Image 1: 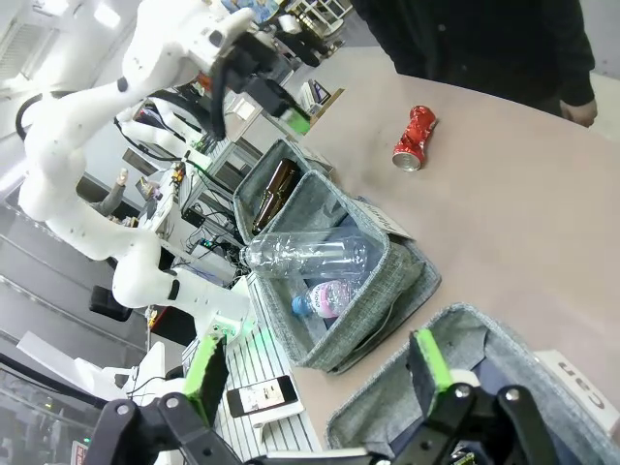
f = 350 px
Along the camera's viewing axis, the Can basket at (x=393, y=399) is 0.386 m out.
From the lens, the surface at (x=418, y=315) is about 0.450 m away.
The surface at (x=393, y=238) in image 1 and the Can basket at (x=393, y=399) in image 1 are 0.233 m apart.
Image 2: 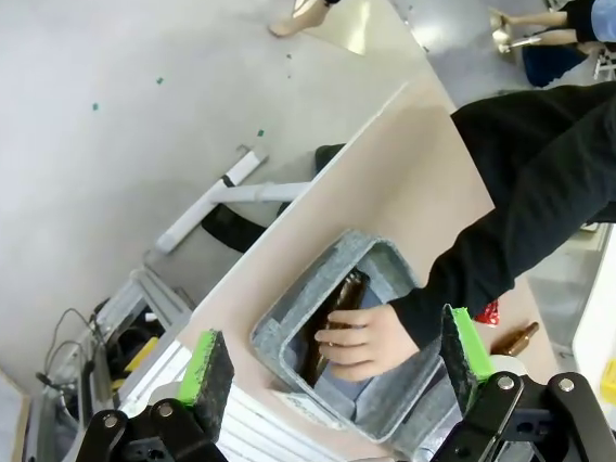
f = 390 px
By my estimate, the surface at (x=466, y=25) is 2.068 m from the camera.
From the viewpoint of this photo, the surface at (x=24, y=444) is 0.829 m away.
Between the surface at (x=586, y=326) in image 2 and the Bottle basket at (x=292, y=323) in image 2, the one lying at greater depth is the surface at (x=586, y=326) in image 2.
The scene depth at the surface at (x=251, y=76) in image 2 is 1.407 m.
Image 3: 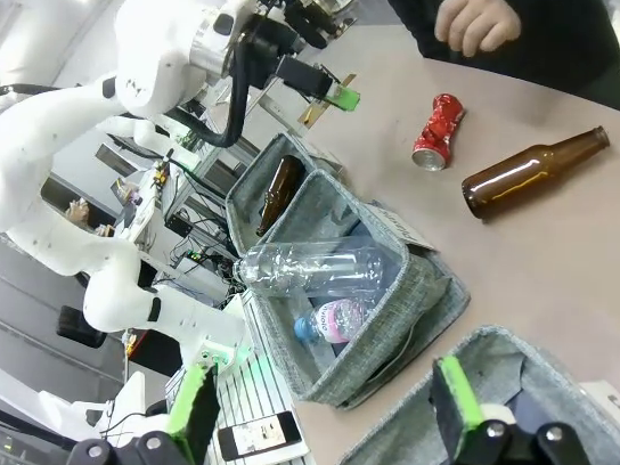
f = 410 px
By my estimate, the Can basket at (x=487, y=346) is 0.337 m from the camera.
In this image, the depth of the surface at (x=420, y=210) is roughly 0.583 m.
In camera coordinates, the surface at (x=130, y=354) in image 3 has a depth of 2.291 m.
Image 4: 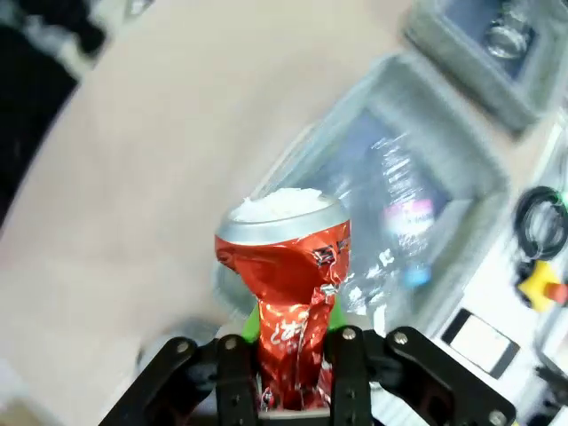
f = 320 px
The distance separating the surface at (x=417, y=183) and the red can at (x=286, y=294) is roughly 0.328 m.
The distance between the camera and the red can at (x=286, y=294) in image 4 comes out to 0.108 m.
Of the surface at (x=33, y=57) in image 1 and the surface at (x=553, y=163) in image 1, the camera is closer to the surface at (x=553, y=163) in image 1.
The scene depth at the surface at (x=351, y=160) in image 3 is 0.799 m.
